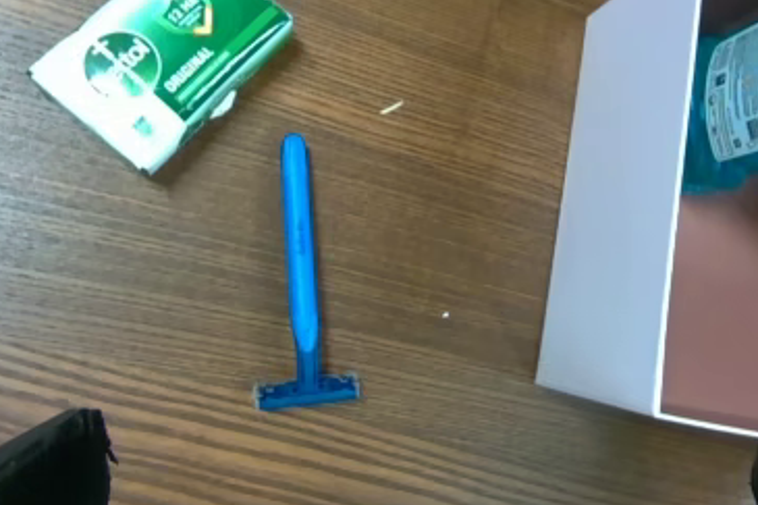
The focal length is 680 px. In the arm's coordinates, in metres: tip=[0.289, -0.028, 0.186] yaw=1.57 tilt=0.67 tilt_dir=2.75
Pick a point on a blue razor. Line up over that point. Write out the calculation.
Blue razor: at (316, 389)
Spot straight below the gripper: (297, 358)
Offset right in the image ≈ 0.009 m
Offset up in the image ≈ -0.013 m
Image right, in the arm's axes = (cos(yaw), sin(yaw)) = (cos(1.57), sin(1.57)) = (0.001, 1.000)
Image up, in the arm's axes = (-sin(yaw), cos(yaw)) = (-1.000, 0.001)
Move = offset right * image right + offset up * image up = 0.009 * (0.001, 1.000) + (-0.013) * (-1.000, 0.001) = (0.013, 0.009) m
Target = tip + move = (0.289, -0.028) + (0.013, 0.009) = (0.302, -0.019) m
Distance to move = sqrt(0.013^2 + 0.009^2) = 0.016 m
Lined up to begin with (within 0.02 m)? 0.016 < 0.02, so yes
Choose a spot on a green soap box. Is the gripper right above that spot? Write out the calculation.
Green soap box: at (154, 61)
Spot straight below the gripper: (297, 358)
Offset right in the image ≈ -0.060 m
Offset up in the image ≈ 0.113 m
Image right, in the arm's axes = (cos(yaw), sin(yaw)) = (cos(1.57), sin(1.57)) = (0.001, 1.000)
Image up, in the arm's axes = (-sin(yaw), cos(yaw)) = (-1.000, 0.001)
Move = offset right * image right + offset up * image up = -0.060 * (0.001, 1.000) + 0.113 * (-1.000, 0.001) = (-0.113, -0.060) m
Target = tip + move = (0.289, -0.028) + (-0.113, -0.060) = (0.176, -0.088) m
Distance to move = sqrt((-0.113)^2 + (-0.060)^2) = 0.128 m
Lined up (within 0.02 m)? 0.128 >= 0.02, so no
